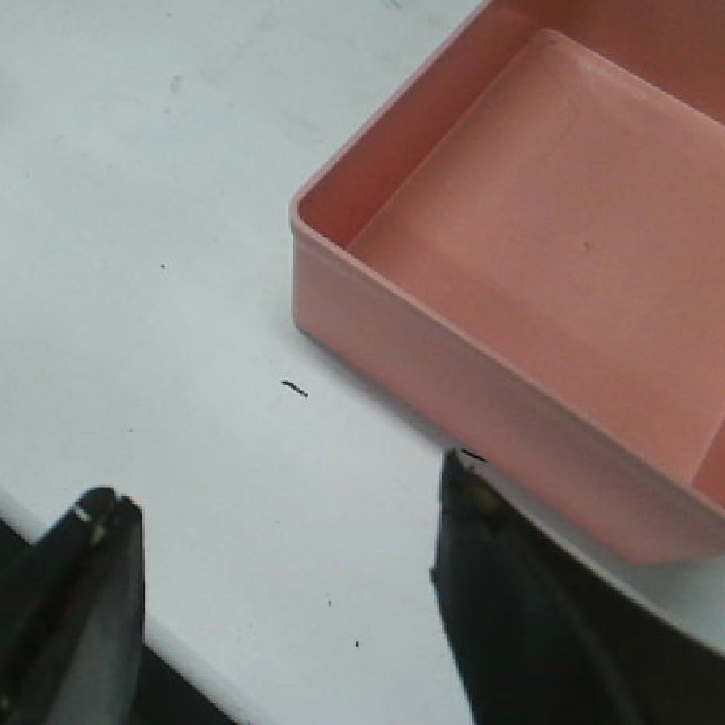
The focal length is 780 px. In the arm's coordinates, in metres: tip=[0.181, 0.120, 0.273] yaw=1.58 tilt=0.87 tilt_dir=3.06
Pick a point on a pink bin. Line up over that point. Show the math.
Pink bin: at (541, 247)
Going straight down, the gripper lands at: (231, 688)
Error right in the image ≈ 0.178 m
Error up in the image ≈ 0.231 m
Image right, in the arm's axes = (cos(yaw), sin(yaw)) = (cos(1.58), sin(1.58)) = (-0.009, 1.000)
Image up, in the arm's axes = (-sin(yaw), cos(yaw)) = (-1.000, -0.009)
Move = error right · image right + error up · image up = 0.178 · (-0.009, 1.000) + 0.231 · (-1.000, -0.009) = (-0.233, 0.176) m
New position = tip + move = (0.181, 0.120) + (-0.233, 0.176) = (-0.052, 0.296) m
Distance to move = √((-0.233)² + 0.176²) = 0.292 m
Lined up to begin with (within 0.02 m)? 0.292 ≥ 0.02, so no
